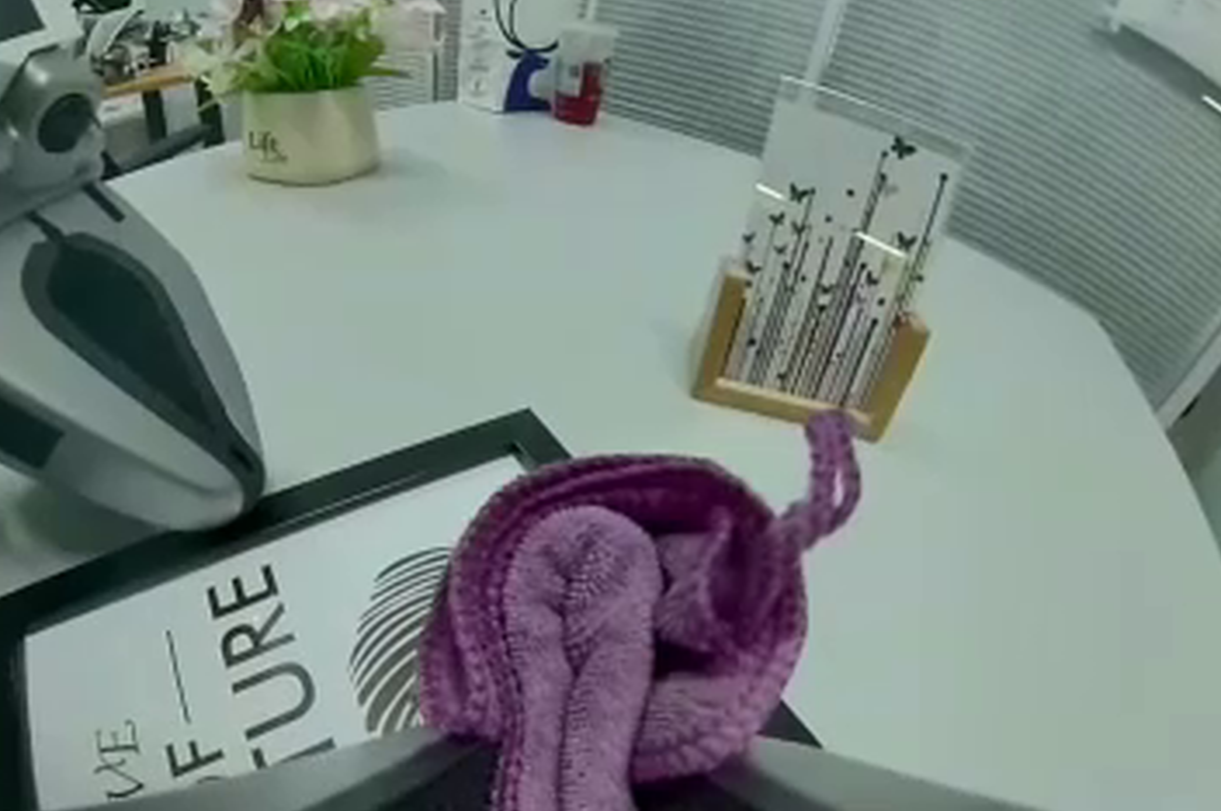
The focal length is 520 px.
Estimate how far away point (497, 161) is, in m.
0.481
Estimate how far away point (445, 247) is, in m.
0.322
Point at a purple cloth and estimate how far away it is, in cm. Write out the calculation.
Position in the image: (615, 632)
Edges: (437, 599), (761, 723)
Size in pixels = sqrt((761 - 437)^2 + (723 - 599)^2) = 347 px
Physical size ≈ 6.3 cm
Depth = focal length * physical size / size in pixels = 520 * 6.3 / 347 = 9.4 cm
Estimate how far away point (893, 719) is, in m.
0.145
